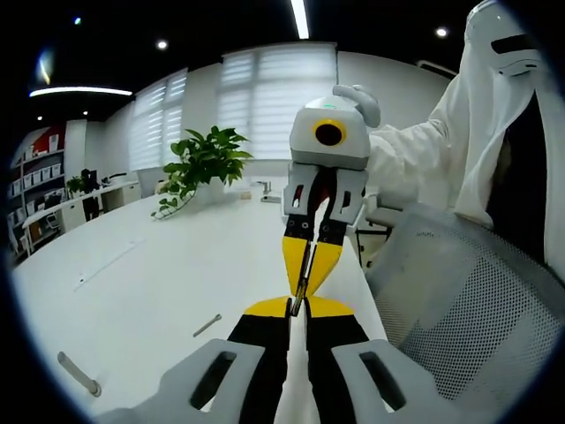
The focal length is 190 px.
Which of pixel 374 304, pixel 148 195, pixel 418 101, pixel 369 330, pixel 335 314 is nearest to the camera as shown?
pixel 335 314

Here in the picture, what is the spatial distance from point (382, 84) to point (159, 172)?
2.807 m

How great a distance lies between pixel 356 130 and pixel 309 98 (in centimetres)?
237.6

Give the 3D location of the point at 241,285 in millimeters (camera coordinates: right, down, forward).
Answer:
(-89, 118, 290)

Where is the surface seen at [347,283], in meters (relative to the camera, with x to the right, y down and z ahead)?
(0.093, 0.119, 0.303)

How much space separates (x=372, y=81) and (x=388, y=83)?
24.8 centimetres

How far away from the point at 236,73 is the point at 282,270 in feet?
9.217

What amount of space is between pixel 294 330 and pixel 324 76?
103.87 inches

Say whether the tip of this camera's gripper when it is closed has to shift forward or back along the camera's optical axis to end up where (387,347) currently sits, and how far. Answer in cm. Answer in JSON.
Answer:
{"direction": "back", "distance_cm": 6.4}

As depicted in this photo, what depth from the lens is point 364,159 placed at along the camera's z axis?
0.160 m

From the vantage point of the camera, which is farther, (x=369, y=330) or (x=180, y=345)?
(x=369, y=330)

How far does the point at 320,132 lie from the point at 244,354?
0.516ft

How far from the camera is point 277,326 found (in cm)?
7.6

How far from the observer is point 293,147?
17.3cm

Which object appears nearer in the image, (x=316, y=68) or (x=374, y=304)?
(x=374, y=304)

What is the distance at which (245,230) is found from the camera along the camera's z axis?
52.6cm

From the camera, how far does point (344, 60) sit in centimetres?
180.8

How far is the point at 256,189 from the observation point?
1.151 meters

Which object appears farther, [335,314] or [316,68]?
[316,68]

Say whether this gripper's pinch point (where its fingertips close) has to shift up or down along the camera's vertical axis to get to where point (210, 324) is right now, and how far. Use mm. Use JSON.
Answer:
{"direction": "down", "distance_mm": 87}

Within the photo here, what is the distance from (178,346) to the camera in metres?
0.154

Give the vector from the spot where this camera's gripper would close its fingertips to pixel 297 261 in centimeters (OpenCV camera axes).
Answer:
(-0.1, -2.2, 2.9)

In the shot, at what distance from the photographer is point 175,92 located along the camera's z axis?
213.4cm

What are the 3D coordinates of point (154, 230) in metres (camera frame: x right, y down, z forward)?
(-0.450, 0.049, 0.479)

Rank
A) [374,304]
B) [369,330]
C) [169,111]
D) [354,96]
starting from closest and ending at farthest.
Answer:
[354,96] < [369,330] < [374,304] < [169,111]

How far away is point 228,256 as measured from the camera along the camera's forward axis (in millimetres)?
379

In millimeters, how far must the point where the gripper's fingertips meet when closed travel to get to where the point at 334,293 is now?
188
